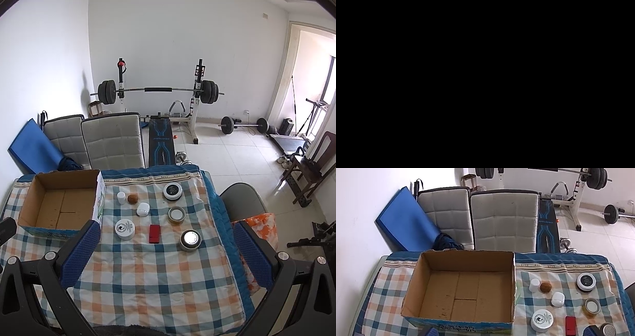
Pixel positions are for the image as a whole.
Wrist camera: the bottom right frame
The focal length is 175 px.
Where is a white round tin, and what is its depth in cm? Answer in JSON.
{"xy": [541, 320], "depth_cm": 52.3}
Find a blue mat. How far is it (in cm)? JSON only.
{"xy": [407, 221], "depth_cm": 86.0}
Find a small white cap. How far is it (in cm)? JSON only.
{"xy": [534, 284], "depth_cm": 59.9}
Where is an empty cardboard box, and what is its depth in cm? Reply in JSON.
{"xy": [464, 292], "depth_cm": 61.1}
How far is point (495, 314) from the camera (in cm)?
56.4
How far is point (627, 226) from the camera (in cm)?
219.3
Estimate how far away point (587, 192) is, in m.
2.164
